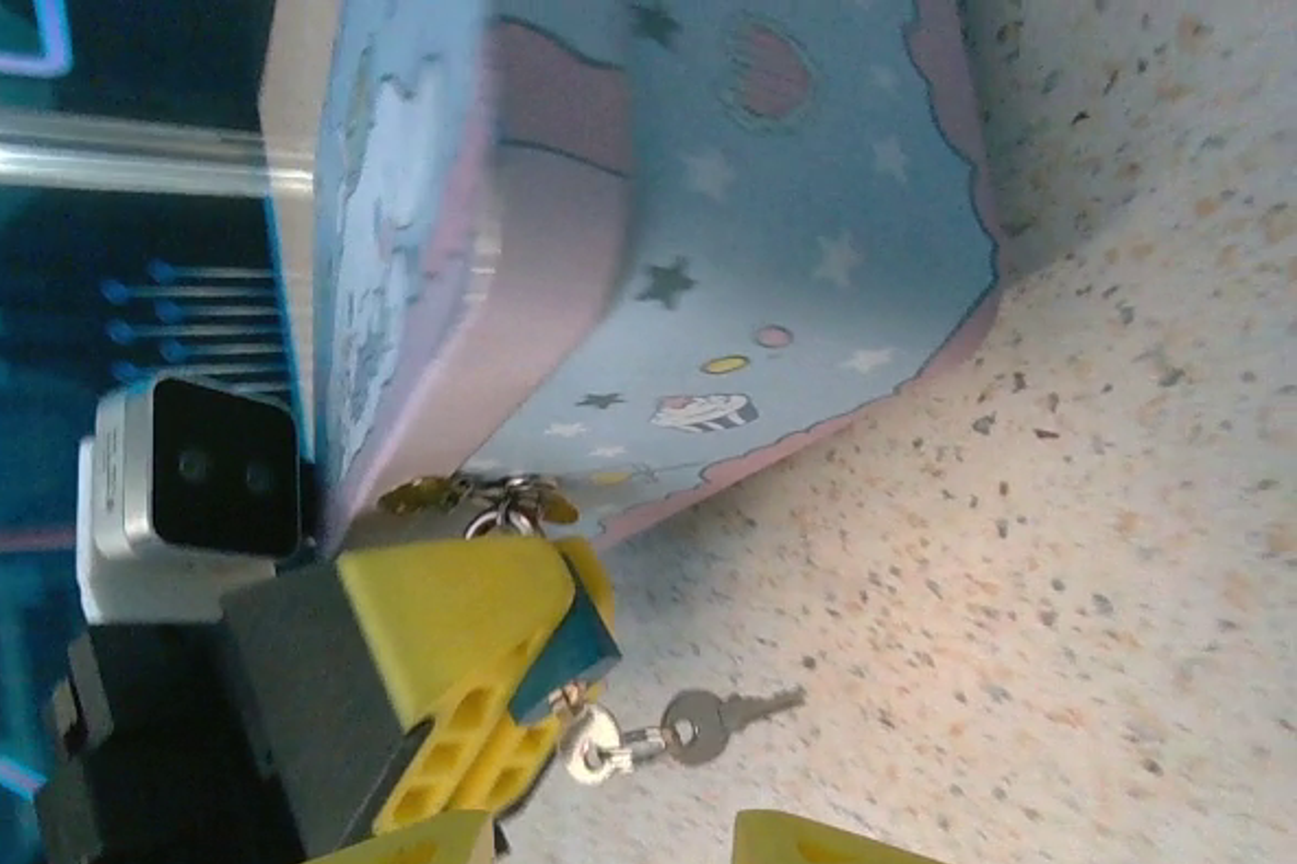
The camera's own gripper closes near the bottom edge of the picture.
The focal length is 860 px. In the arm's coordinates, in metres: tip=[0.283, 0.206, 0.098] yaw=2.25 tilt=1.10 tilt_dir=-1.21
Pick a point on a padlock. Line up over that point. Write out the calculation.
Padlock: at (582, 639)
Going straight down, the gripper lands at: (1115, 699)
Error right in the image: about -0.059 m
Error up in the image: about 0.004 m
Image right, in the arm's axes = (cos(yaw), sin(yaw)) = (cos(2.25), sin(2.25)) = (-0.628, 0.778)
Image up, in the arm's axes = (-sin(yaw), cos(yaw)) = (-0.778, -0.628)
Move = error right * image right + error up * image up = -0.059 * (-0.628, 0.778) + 0.004 * (-0.778, -0.628) = (0.034, -0.048) m
New position = tip + move = (0.283, 0.206) + (0.034, -0.048) = (0.317, 0.158) m
Distance to move = sqrt(0.034^2 + (-0.048)^2) = 0.059 m
Lined up before the move (within 0.02 m)? 0.059 >= 0.02, so no
